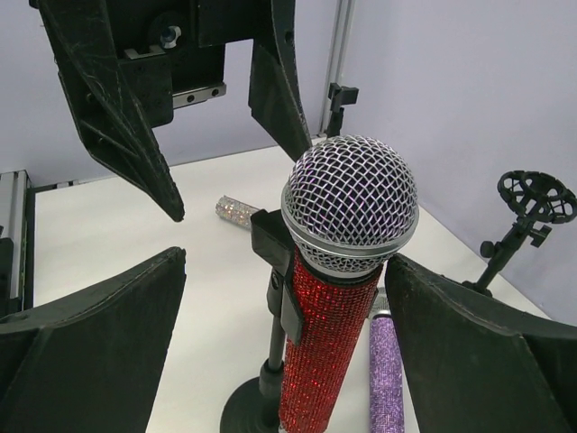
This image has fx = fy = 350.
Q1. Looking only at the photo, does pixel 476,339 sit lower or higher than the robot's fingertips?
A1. lower

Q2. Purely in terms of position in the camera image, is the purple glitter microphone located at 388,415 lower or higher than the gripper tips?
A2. lower

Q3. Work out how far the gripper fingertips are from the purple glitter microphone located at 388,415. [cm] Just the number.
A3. 33.7

